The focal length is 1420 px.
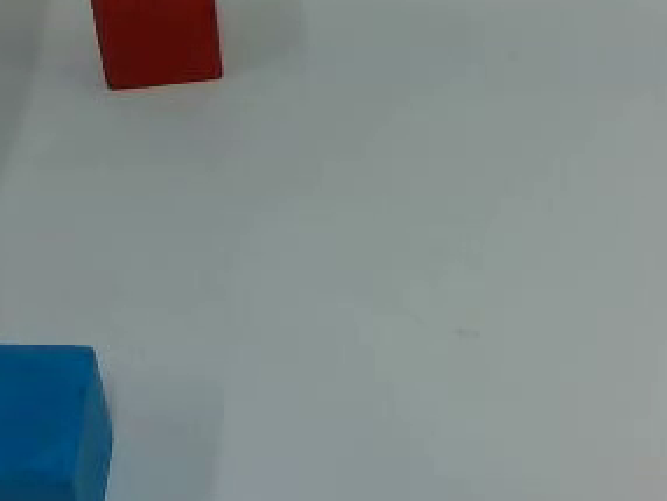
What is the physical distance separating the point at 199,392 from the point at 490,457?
0.10 meters

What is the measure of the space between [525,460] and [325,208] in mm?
132

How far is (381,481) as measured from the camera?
0.45 m

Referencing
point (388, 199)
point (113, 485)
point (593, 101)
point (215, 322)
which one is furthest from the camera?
point (593, 101)

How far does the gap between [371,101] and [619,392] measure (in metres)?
0.17

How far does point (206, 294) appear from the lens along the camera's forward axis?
508 millimetres

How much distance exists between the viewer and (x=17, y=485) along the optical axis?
1.320 feet

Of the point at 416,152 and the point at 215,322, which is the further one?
the point at 416,152

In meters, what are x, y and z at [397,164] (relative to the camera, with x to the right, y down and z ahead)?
(0.025, -0.033, 0.553)

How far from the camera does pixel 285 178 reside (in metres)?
0.55

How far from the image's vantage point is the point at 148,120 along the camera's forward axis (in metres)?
0.57

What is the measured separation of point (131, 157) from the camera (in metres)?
0.56

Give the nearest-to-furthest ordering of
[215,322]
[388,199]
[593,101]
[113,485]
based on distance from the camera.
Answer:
[113,485], [215,322], [388,199], [593,101]

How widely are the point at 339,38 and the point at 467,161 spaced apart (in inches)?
3.59

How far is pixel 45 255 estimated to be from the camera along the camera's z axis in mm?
523

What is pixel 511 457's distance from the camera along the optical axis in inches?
18.06

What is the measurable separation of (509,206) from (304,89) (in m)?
0.10

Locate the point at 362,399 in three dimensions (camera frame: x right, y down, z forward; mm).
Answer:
(10, 50, 476)

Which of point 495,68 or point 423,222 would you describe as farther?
point 495,68

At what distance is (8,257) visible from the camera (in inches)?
20.59

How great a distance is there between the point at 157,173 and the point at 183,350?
0.09m

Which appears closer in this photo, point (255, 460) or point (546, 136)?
point (255, 460)

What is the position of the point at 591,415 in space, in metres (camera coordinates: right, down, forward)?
(0.085, 0.055, 0.469)
